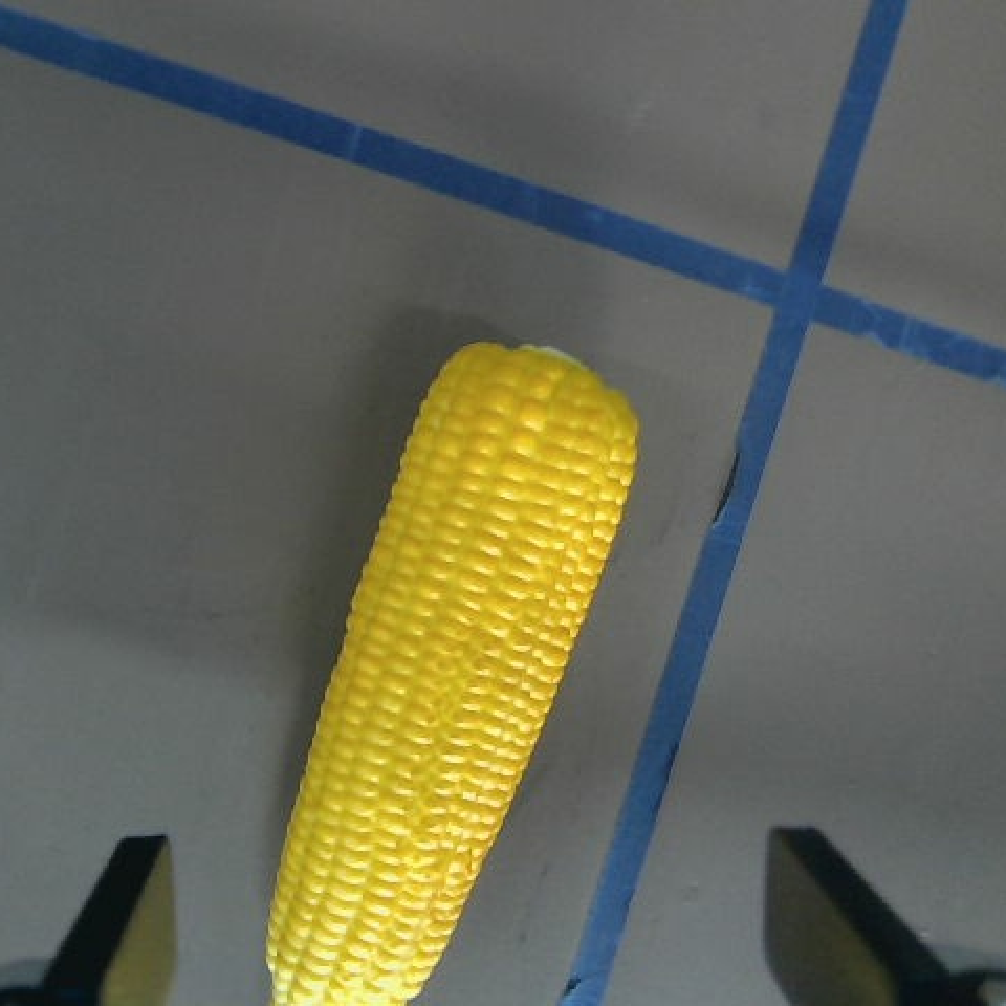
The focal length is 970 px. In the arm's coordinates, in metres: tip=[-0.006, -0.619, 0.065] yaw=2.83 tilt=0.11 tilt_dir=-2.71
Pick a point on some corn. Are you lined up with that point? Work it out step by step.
Corn: at (485, 566)
Where the gripper would land: (427, 775)
Error right in the picture ≈ 0.011 m
Error up in the picture ≈ 0.044 m
Picture right, in the arm's axes = (cos(yaw), sin(yaw)) = (cos(2.83), sin(2.83)) = (-0.952, 0.307)
Picture up, in the arm's axes = (-sin(yaw), cos(yaw)) = (-0.307, -0.952)
Move = error right × picture right + error up × picture up = 0.011 × (-0.952, 0.307) + 0.044 × (-0.307, -0.952) = (-0.024, -0.039) m
Goal = tip + move = (-0.006, -0.619) + (-0.024, -0.039) = (-0.030, -0.658) m
Length of the move = √((-0.024)² + (-0.039)²) = 0.046 m
Lined up (within 0.02 m)? 0.046 ≥ 0.02, so no
